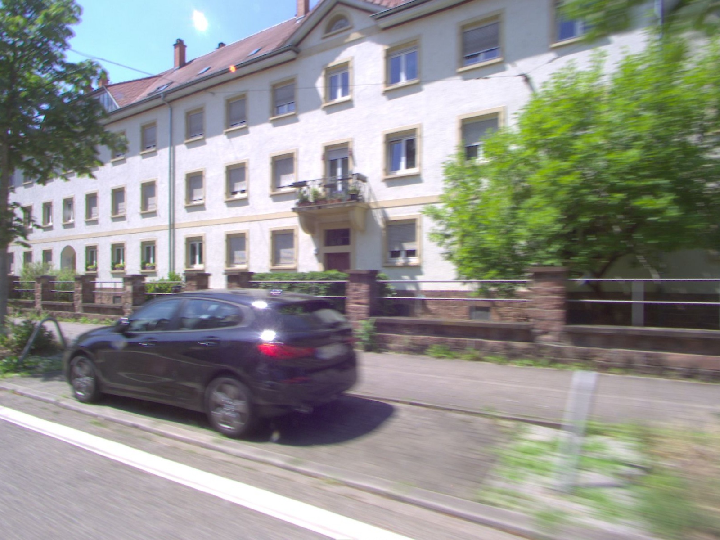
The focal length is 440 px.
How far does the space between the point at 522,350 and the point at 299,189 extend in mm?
11586

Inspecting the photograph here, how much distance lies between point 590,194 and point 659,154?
1.49 m

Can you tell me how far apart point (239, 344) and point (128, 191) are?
22888mm

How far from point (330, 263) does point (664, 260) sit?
1051 centimetres

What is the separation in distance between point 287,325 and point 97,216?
25976 mm

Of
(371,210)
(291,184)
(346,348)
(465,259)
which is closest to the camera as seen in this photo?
(346,348)

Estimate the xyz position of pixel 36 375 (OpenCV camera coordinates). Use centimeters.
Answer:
(-544, 171, 717)

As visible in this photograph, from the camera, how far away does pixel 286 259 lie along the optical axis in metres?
18.2

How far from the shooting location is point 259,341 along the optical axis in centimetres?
437

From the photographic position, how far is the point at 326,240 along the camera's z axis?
17.2 metres

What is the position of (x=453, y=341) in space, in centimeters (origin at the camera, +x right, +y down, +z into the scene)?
(170, 126, 815)

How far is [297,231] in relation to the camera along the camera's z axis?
1769 cm

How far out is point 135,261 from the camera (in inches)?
913

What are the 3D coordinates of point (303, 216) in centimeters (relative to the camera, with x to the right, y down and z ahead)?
(-217, -194, 1663)

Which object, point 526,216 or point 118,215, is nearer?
point 526,216

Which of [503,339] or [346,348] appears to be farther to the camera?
[503,339]

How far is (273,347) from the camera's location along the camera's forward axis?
14.1ft

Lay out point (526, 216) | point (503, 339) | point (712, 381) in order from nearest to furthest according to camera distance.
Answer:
point (712, 381), point (503, 339), point (526, 216)

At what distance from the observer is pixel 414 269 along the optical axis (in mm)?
15161

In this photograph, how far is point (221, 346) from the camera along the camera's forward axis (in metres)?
4.49

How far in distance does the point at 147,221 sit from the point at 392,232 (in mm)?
14121

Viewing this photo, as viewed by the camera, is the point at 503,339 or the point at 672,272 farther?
the point at 672,272

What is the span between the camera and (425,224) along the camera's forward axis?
15.0 m
